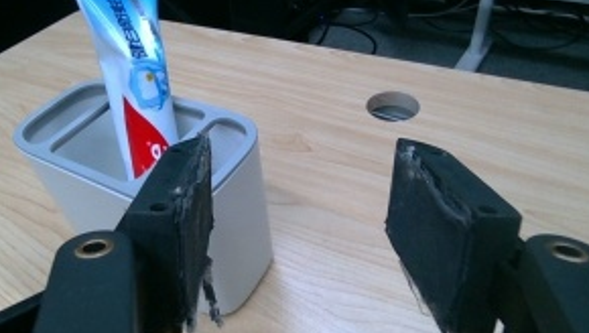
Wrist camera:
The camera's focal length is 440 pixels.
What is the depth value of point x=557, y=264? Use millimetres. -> 67 mm
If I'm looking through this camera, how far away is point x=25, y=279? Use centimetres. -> 31.7 cm
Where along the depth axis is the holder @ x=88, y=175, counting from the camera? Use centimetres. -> 22.4 cm
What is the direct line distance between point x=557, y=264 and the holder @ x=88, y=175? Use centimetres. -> 21.4 cm
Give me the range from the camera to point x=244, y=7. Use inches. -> 72.4 in
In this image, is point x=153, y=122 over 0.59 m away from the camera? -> no
